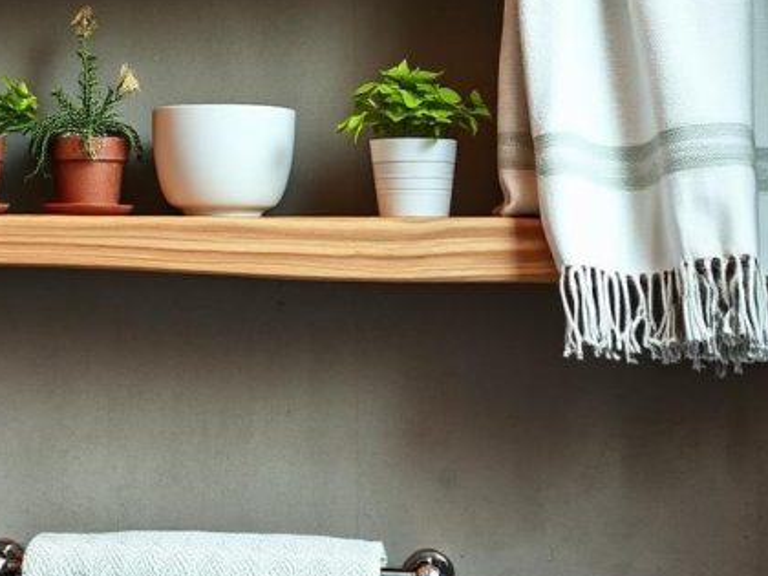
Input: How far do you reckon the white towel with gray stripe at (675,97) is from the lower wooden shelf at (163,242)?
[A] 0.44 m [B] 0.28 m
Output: A
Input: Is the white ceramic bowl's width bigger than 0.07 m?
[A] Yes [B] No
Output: A
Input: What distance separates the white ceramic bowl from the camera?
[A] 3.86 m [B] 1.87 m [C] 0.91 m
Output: B
